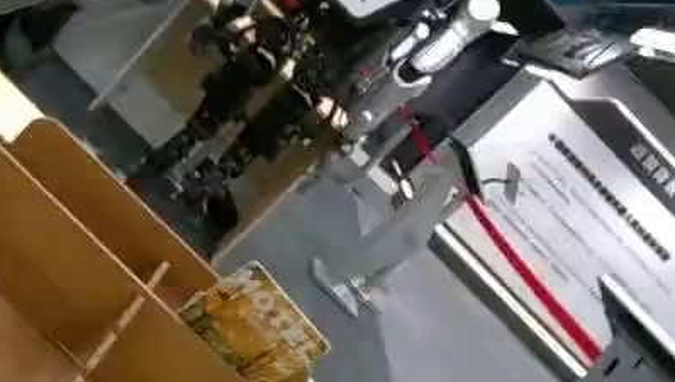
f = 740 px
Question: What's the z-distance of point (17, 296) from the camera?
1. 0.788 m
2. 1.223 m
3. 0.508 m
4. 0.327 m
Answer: 4

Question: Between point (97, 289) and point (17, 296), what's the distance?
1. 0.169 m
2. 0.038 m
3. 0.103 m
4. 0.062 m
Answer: 2

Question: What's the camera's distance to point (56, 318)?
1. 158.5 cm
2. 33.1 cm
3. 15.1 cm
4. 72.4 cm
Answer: 2

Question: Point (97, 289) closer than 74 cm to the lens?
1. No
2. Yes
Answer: 2

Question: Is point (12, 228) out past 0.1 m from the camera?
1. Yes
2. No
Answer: 1

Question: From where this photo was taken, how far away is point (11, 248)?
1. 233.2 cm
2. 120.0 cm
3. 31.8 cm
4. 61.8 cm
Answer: 3

